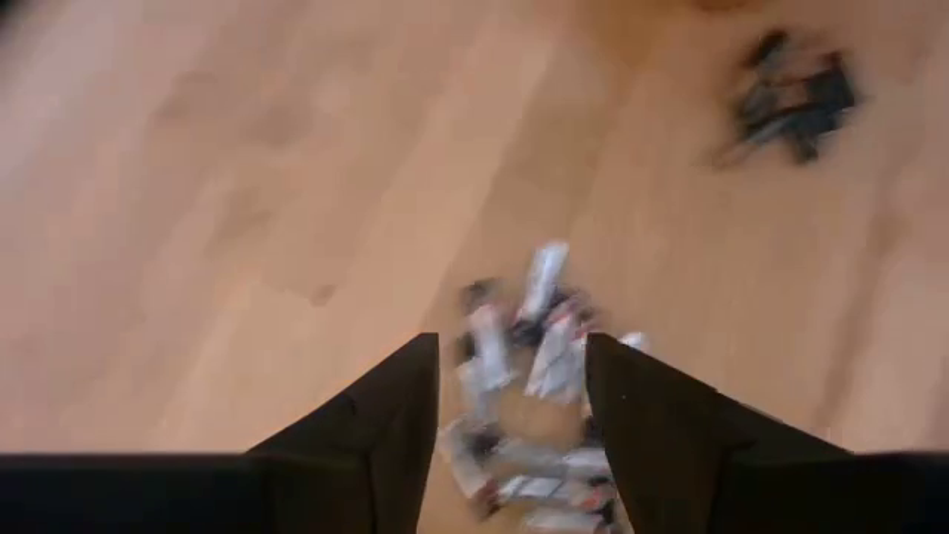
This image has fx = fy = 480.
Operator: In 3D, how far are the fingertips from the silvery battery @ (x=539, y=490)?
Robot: 12.4cm.
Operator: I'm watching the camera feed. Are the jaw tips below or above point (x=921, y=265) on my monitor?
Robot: Below.
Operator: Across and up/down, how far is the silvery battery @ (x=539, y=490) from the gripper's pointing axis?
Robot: Right by 1.6cm / down by 10.4cm.
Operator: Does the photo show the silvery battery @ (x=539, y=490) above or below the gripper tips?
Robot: Below.
